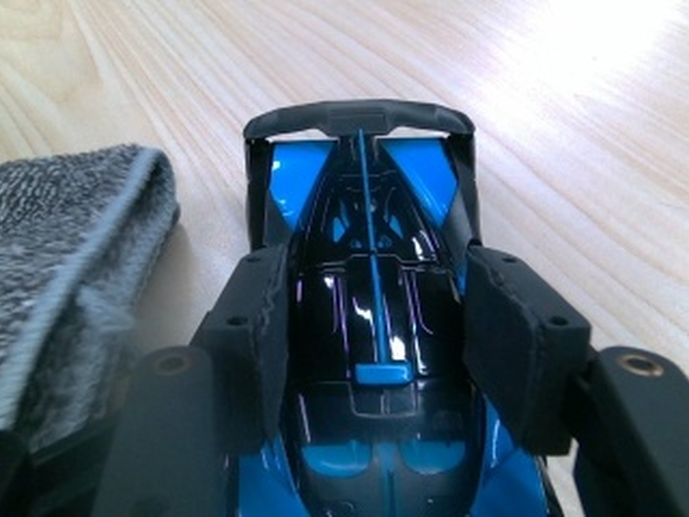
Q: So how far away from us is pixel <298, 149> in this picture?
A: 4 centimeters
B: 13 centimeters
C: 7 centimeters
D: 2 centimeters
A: B
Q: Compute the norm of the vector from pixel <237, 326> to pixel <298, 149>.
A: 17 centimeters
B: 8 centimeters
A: B
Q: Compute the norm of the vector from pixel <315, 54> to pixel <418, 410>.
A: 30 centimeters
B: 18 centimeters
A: B
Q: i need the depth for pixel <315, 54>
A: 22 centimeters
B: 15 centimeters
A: A
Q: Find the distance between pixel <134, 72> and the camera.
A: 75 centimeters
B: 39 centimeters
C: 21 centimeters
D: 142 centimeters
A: C
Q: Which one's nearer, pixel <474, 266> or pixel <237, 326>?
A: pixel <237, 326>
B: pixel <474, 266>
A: A
